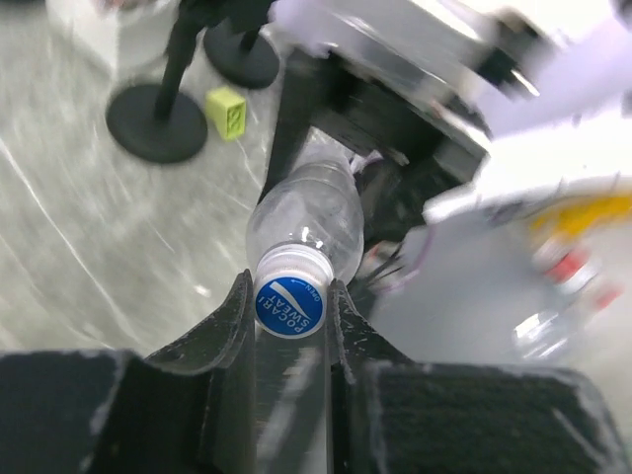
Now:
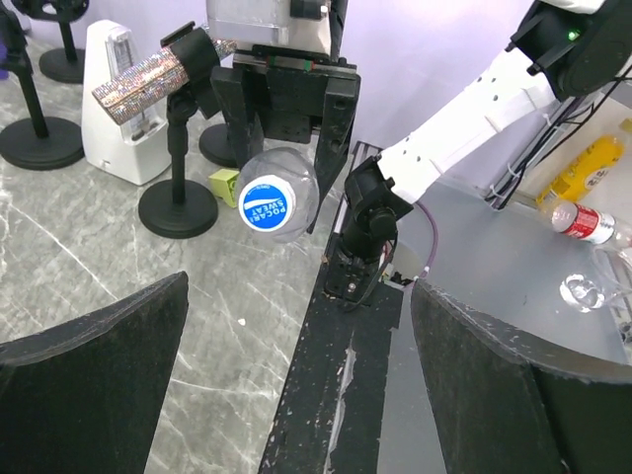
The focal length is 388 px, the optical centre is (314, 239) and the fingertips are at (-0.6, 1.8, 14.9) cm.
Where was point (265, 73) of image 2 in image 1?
[362, 80]
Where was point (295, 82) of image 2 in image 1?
[399, 115]
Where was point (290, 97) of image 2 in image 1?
[378, 122]
